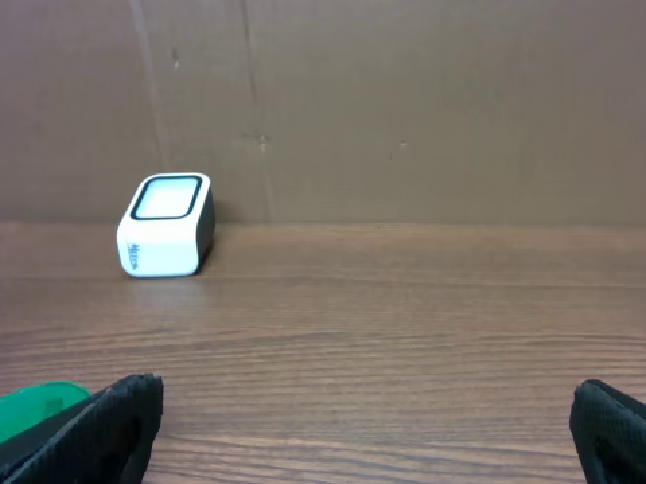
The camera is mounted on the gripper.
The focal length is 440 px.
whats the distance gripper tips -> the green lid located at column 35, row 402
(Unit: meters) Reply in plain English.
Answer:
The fingertips are 0.224 m from the green lid located at column 35, row 402.
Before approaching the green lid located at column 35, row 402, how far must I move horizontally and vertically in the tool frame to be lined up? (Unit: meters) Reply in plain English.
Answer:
The in-plane displacement from the gripper axis to the green lid located at column 35, row 402 amounts to 0.174 m to the left and 0.101 m down.
